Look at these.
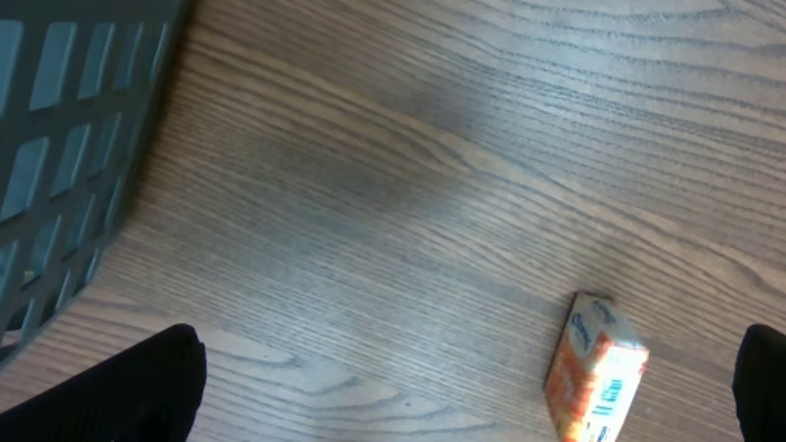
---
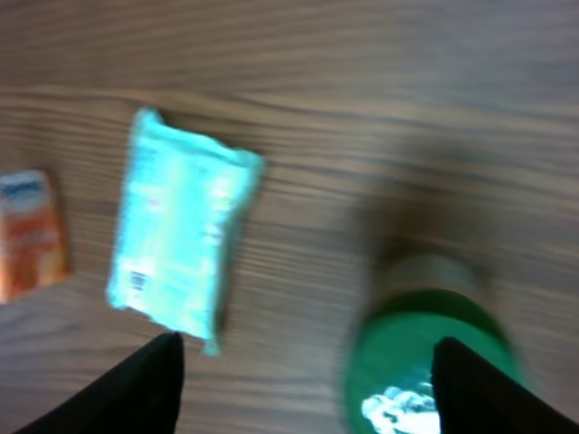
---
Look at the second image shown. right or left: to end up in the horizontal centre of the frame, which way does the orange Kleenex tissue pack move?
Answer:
right
